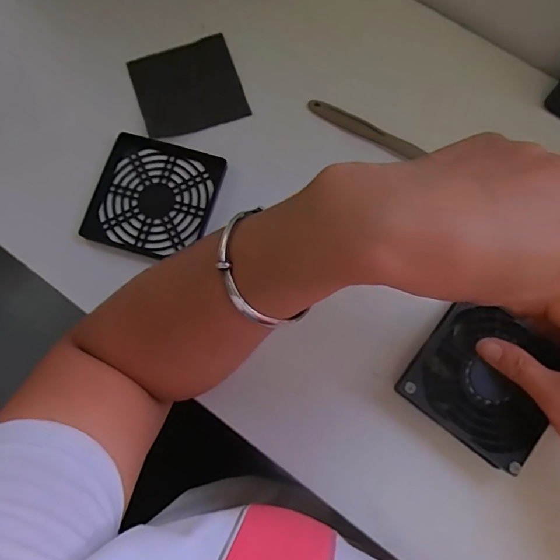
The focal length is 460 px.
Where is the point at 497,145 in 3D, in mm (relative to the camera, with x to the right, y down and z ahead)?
(96, -59, 204)

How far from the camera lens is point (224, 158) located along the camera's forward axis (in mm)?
392

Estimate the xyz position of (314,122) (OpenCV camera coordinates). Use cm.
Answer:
(3.0, -13.7, 40.0)

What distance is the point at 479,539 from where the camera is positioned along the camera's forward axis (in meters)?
0.326

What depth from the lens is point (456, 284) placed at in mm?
186

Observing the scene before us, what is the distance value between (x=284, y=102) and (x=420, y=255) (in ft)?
0.898

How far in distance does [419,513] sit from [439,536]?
20 mm

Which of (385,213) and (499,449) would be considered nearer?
(385,213)

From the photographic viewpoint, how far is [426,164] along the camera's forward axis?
19.1cm

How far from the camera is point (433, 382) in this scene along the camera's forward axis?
1.056 feet

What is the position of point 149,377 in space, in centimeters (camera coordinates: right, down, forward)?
(-7.6, 5.6, 26.7)

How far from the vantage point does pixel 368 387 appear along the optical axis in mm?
347

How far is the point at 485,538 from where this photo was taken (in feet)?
1.072

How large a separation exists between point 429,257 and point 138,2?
77.3 centimetres

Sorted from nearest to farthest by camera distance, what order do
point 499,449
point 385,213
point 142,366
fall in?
point 385,213
point 142,366
point 499,449

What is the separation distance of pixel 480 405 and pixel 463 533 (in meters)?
0.093

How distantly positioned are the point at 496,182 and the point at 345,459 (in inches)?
9.09

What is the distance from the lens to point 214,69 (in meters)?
0.416

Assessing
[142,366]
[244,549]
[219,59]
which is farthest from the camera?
[219,59]

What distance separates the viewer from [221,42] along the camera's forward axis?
16.75 inches

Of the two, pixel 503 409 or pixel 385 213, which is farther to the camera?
pixel 503 409

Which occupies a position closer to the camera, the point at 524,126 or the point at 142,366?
the point at 142,366

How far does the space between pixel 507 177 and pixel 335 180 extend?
69 mm
